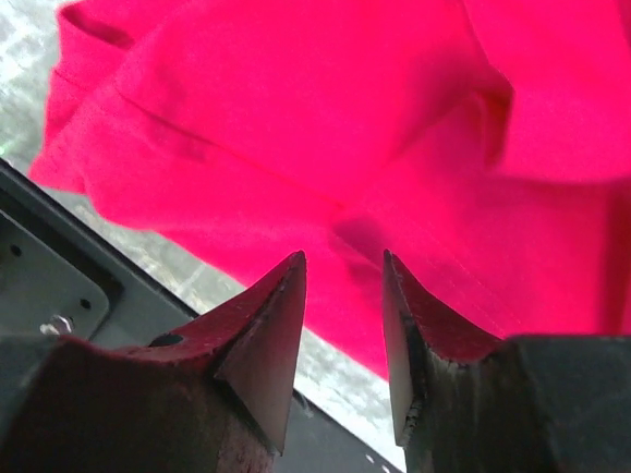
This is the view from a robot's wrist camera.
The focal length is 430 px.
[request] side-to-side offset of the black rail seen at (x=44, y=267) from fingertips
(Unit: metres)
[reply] left: 0.145
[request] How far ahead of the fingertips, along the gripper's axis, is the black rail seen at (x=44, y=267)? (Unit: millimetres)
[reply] 26
